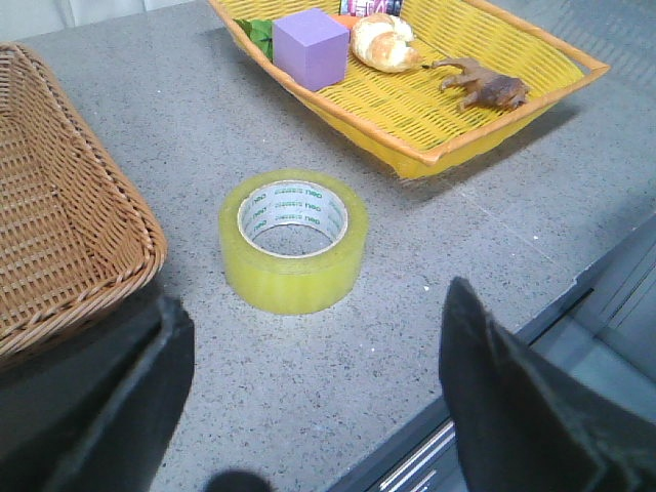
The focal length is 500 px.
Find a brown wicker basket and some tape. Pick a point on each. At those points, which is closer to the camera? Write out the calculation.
Brown wicker basket: pixel (83, 241), depth ≈ 38.4 cm
Tape: pixel (279, 282), depth ≈ 34.0 cm
Comparison: 34.0 < 38.4
Answer: tape
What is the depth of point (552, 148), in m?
0.532
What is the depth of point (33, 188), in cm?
42.2
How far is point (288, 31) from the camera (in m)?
0.528
